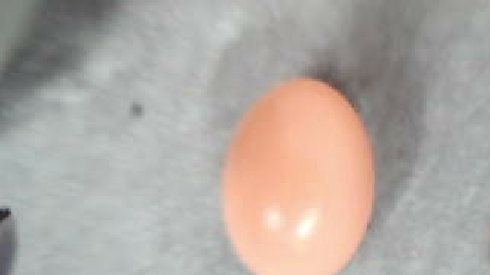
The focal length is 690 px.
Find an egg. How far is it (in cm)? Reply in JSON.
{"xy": [299, 184], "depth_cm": 18.2}
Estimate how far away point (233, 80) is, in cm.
22.8
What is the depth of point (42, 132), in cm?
23.8
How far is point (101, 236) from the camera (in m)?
0.230
